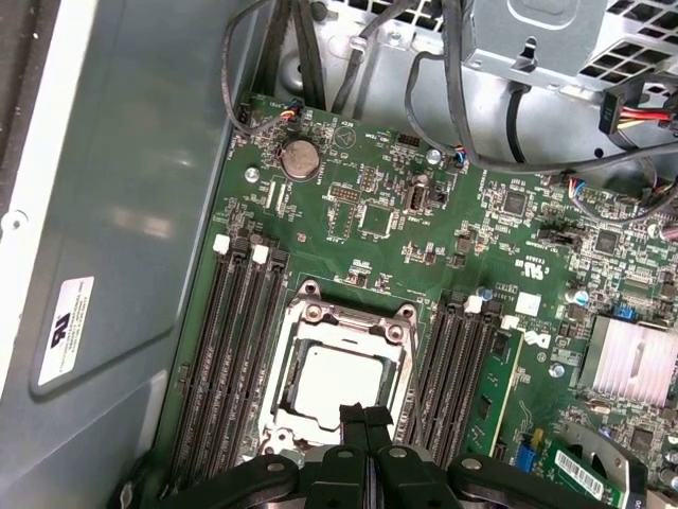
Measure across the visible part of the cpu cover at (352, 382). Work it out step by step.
Real size ≈ 7.7 cm
Edges: (271, 362), (405, 395)
Size in pixels = √((405 − 271)² + (395 − 362)²) = 138 px
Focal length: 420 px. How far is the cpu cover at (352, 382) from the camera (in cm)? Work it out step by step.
Distance = focal length × real size ÷ size in pixels = 420 × 7.7 ÷ 138 = 23.4 cm
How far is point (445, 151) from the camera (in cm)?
20.2
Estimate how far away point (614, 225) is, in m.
0.239
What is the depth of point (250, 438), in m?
0.232
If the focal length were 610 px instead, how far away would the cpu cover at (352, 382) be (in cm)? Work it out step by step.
Distance = focal length × real size ÷ size in pixels = 610 × 7.7 ÷ 138 = 34.0 cm
